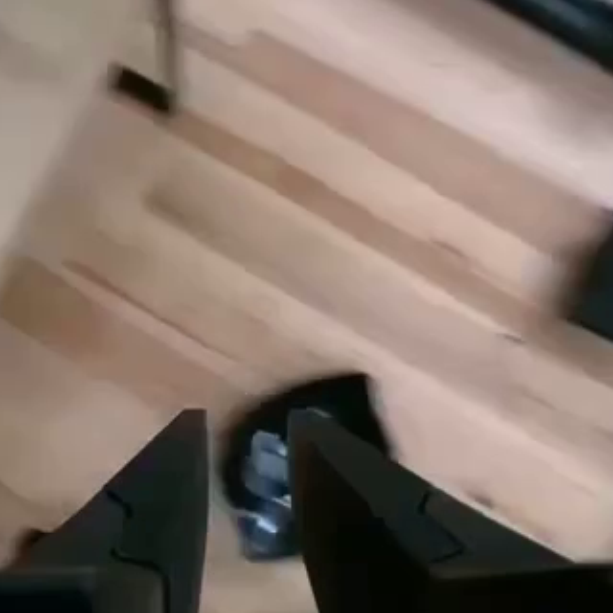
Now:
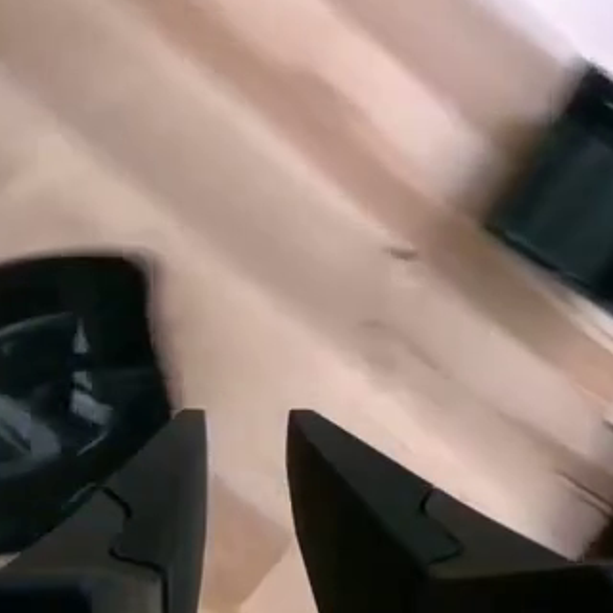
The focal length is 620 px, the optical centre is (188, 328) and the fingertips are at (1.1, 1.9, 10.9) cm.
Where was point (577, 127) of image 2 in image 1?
[612, 242]
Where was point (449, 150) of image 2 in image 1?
[532, 270]
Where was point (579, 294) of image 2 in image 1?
out of view
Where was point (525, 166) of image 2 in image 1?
[584, 272]
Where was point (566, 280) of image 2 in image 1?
out of view
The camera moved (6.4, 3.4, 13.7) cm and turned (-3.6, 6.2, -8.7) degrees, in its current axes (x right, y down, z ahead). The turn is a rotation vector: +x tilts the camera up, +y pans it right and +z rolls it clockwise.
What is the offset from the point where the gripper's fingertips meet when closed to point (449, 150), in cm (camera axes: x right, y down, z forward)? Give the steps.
Match in image 1: (532, 270)
Lens distortion: small
Corrected for the turn = (532, 270) rotated by (3.6, -6.2, 8.7) degrees = (458, 280)
Shift in y = 280 - 150 = 130 px
Pixels from centre = 280 - 328 = -48 px
Depth = (focal length · move down - pixels from centre · move ahead) / shift = (620 · 3.4 - (-48) · 13.7) / 130 = (2108 - (-657.6)) / 130 = 2765.6 / 130 = 21.3 cm
Right of the camera = (x - centre x) · depth / focal length = (449 - 188) · 21.3 / 620 = 9.0 cm
Down from the camera = (y - centre y) · depth / focal length = (150 - 328) · 21.3 / 620 = -6.1 cm
From the fingertips = (right, down, depth) - fingertips = (9.0, -6.1, 21.3) - (1.1, 1.9, 10.9) = (7.9, -8.0, 10.4) cm
Between the fingers? no
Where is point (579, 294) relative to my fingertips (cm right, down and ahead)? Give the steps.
Match in image 1: out of view, so can't triangulate
Depth ≈ 20.4 cm
Right of the camera = (x - centre x) · depth / focal length = (579 - 188) · 20.4 / 620 = 12.9 cm
Down from the camera = (y - centre y) · depth / focal length = (294 - 328) · 20.4 / 620 = -1.1 cm
From the fingertips = (right, down, depth) - fingertips = (12.9, -1.1, 20.4) - (1.1, 1.9, 10.9) = (11.8, -3.0, 9.5) cm
Between the fingers? no
